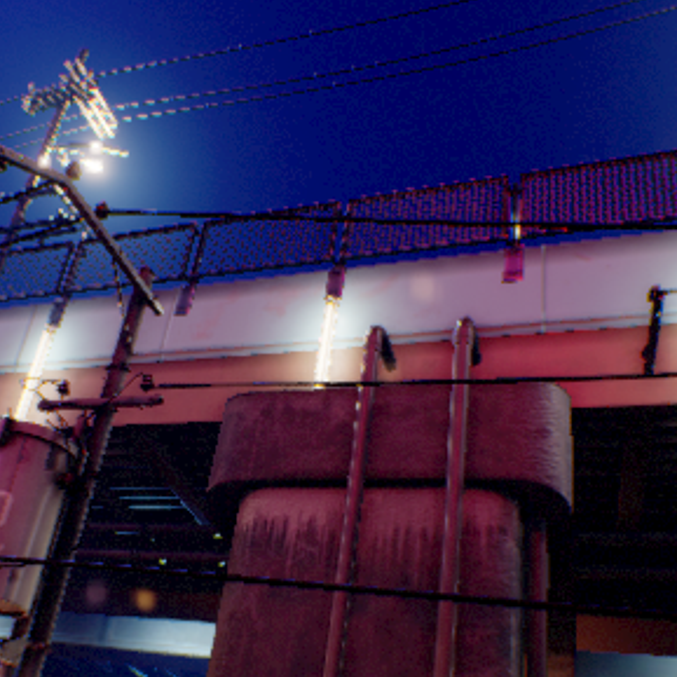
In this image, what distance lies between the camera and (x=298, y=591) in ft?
26.0

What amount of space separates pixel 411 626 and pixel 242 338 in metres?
5.38

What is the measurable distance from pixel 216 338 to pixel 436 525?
16.3 ft

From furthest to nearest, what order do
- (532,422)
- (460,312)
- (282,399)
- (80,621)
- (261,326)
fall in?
(80,621) → (261,326) → (460,312) → (282,399) → (532,422)

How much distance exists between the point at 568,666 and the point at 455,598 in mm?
7841

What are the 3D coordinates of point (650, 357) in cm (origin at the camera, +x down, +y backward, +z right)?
(28, -895, 347)

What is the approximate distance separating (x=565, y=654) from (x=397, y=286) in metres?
5.60

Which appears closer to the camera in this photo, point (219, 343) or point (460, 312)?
point (460, 312)

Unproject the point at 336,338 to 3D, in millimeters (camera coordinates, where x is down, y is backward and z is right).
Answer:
(54, -10857, -74)

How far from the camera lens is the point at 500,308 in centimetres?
1040

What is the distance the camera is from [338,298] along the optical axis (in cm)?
1125

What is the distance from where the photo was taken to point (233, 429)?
30.9 feet

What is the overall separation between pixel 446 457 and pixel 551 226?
3.15m

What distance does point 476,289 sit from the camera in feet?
35.1

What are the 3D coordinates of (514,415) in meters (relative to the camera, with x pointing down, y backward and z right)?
(0.90, -8.48, 1.90)

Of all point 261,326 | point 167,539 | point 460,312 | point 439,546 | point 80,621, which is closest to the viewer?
point 439,546

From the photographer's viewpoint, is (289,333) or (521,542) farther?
(289,333)

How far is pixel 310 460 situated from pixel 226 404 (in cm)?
171

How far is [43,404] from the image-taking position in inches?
317

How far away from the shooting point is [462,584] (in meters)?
7.53

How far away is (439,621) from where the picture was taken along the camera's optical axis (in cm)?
709

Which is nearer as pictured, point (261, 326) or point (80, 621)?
point (261, 326)

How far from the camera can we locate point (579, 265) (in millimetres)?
10472
